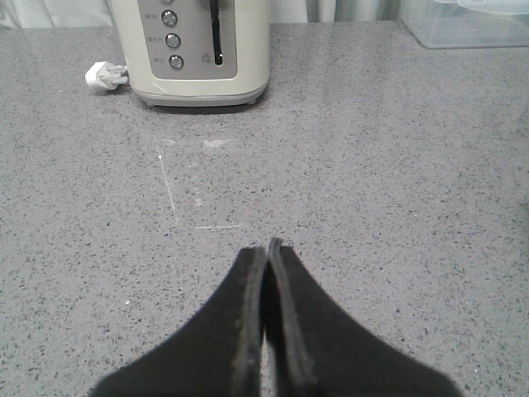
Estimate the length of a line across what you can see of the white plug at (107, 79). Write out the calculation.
Actual size ≈ 3.2 cm
Edges: (107, 61), (107, 90)
Apparent size = 90 - 61 = 29 px
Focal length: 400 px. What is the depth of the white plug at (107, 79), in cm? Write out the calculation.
Distance = focal length × actual size / apparent size = 400 × 3.2 / 29 = 44.1 cm
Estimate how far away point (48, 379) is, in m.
0.235
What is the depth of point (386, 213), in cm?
33.1
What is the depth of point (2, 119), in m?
0.436
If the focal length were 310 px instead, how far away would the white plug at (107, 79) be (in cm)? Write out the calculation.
Distance = focal length × actual size / apparent size = 310 × 3.2 / 29 = 34.2 cm
